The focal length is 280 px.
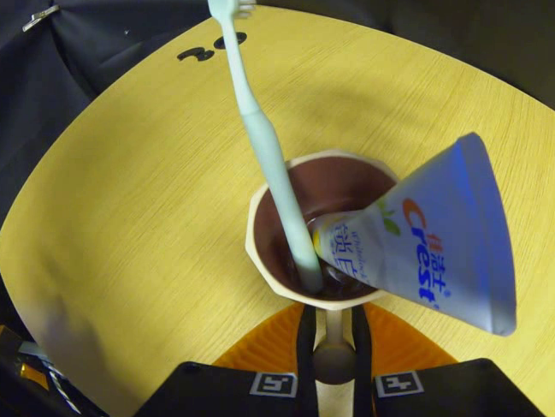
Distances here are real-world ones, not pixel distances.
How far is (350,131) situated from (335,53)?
14.8 cm

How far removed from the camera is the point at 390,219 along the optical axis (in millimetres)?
63

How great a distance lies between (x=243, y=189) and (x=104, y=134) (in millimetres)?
290

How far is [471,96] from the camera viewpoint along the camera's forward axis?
222mm

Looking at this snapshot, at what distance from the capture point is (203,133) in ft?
0.938

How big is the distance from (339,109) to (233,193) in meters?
0.141

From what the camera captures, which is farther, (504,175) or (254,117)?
(504,175)

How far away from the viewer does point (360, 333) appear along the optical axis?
0.104 m

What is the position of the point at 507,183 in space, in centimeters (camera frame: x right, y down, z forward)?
(20.6, -1.9, 18.3)

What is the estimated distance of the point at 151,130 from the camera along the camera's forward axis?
317 mm

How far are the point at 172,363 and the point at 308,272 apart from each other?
0.586ft

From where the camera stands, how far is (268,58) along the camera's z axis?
314 mm

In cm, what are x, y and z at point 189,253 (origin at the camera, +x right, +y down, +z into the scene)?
(-8.0, 4.6, 23.6)

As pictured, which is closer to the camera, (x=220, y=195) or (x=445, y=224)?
(x=445, y=224)

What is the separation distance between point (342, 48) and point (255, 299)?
0.340m

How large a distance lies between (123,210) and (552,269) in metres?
0.438

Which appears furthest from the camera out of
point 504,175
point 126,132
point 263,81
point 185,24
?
point 185,24

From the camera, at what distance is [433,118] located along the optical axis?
22.5 cm

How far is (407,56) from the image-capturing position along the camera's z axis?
262 mm

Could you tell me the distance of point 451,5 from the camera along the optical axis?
167 mm

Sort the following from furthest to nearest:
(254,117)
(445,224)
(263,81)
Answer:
(263,81) → (254,117) → (445,224)

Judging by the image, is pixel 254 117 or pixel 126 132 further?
pixel 126 132

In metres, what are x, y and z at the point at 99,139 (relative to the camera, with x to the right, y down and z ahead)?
(-0.290, -0.109, 0.357)
